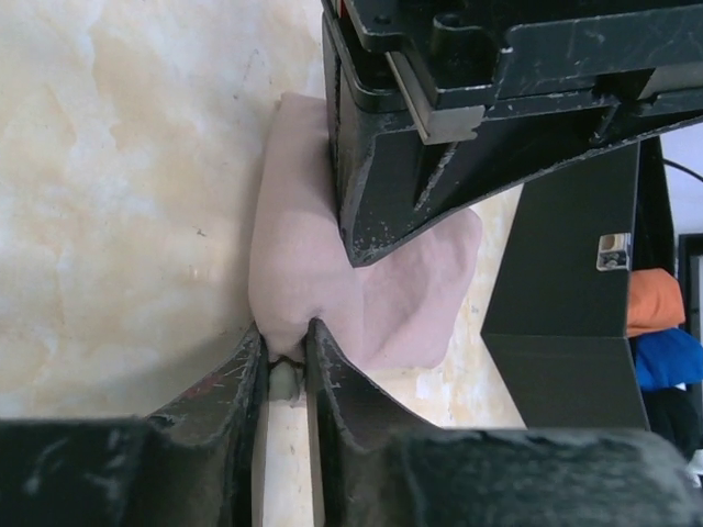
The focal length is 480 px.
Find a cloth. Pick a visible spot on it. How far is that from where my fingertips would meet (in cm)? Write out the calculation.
Where the fingertips would meet: at (289, 332), depth ≈ 14.9 cm
Cloth: at (656, 301), depth ≈ 38.8 cm
Forward = object depth - fingertip depth = 38.8 - 14.9 = 23.9 cm
Right of the fingertips ≈ 29.6 cm
Down from the fingertips ≈ 0.8 cm
Total distance = sqrt(forward^2 + right^2 + down^2) = sqrt(23.9^2 + 29.6^2 + 0.8^2) = 38.1 cm
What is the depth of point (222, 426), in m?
0.072
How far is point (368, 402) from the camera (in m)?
0.086
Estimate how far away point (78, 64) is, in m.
0.117
